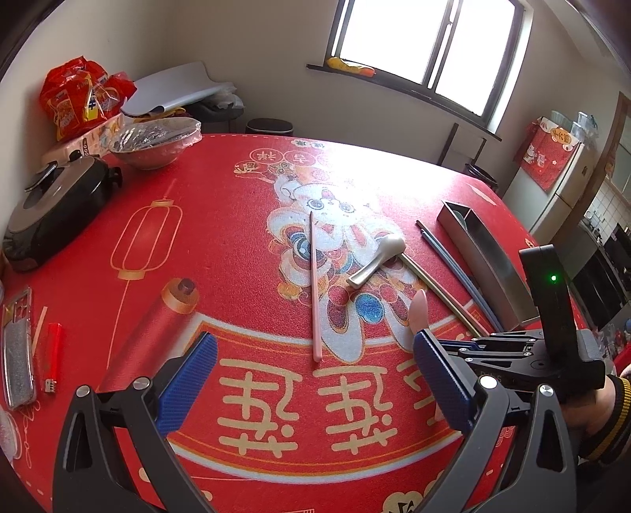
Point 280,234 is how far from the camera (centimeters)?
31.7
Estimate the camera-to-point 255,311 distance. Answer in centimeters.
23.5
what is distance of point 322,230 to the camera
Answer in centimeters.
34.0
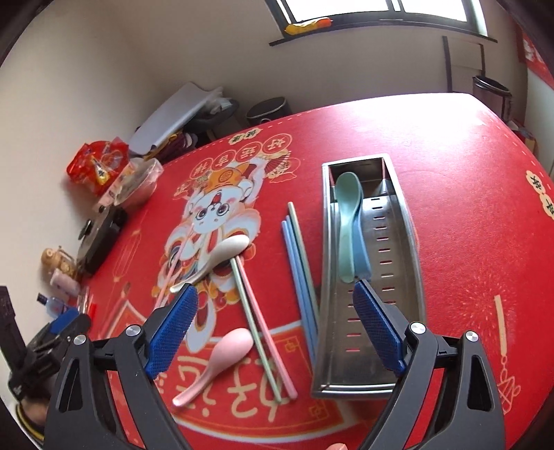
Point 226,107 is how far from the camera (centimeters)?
94.1
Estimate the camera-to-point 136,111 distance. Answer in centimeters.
89.2
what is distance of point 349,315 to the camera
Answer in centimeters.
19.8
